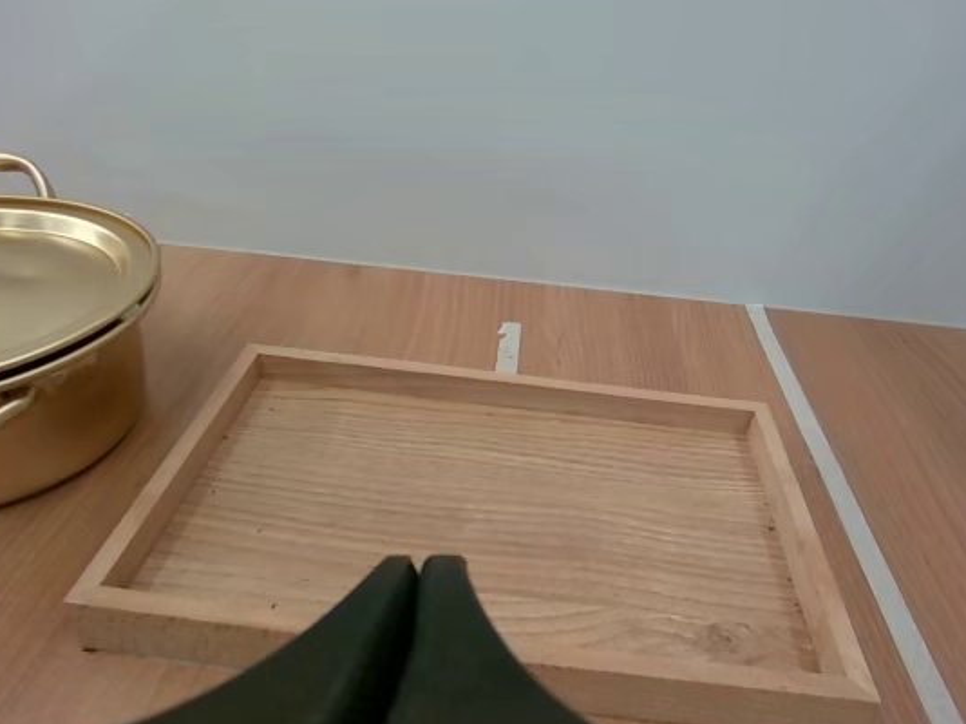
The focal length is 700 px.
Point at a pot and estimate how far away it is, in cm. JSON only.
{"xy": [37, 286], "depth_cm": 28.5}
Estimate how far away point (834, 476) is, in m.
0.343
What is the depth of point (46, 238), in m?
0.329
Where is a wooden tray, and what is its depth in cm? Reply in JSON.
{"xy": [632, 527], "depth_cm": 29.2}
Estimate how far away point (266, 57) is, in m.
0.409
